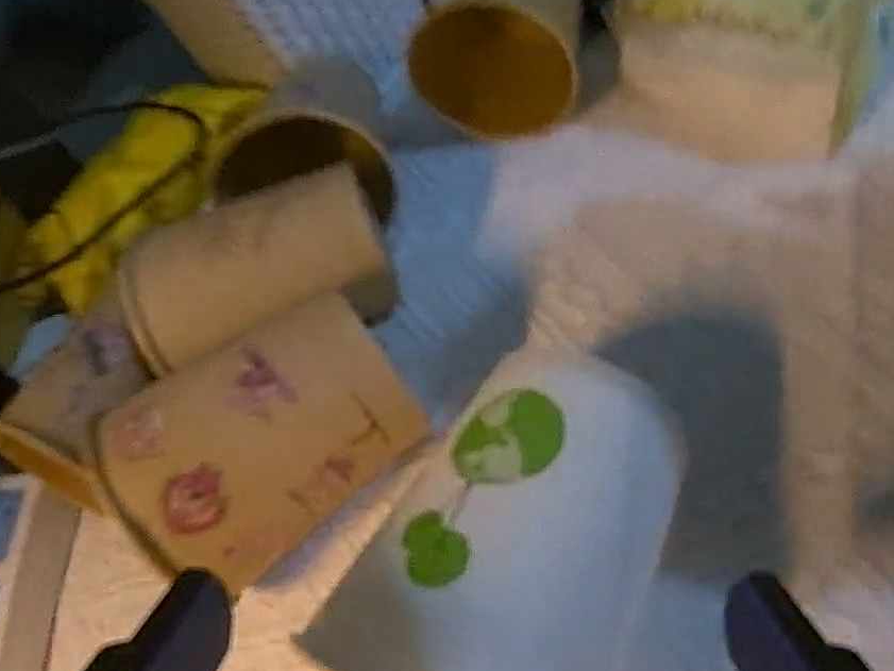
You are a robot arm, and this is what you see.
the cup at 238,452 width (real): 6 cm
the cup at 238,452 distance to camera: 15 cm
